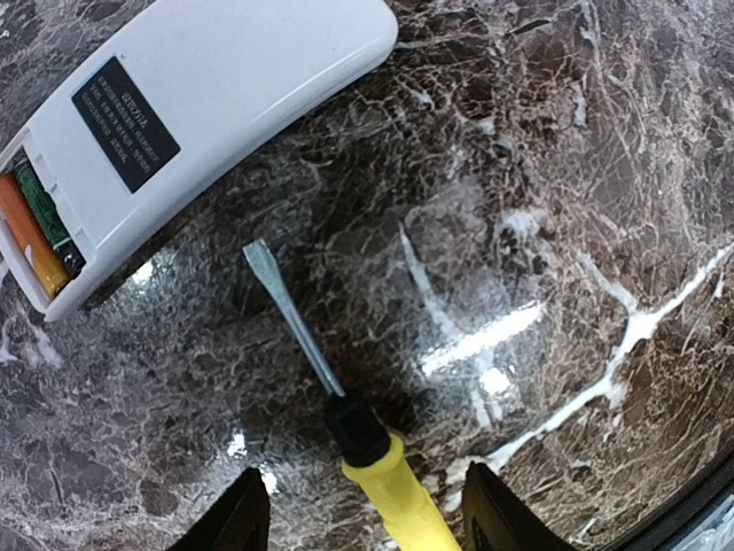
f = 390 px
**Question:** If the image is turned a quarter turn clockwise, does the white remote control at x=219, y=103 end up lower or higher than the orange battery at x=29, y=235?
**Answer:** lower

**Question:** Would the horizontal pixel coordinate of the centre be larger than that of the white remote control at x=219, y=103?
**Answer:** yes

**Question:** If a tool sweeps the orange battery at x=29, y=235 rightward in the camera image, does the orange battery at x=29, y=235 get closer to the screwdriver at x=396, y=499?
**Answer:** yes

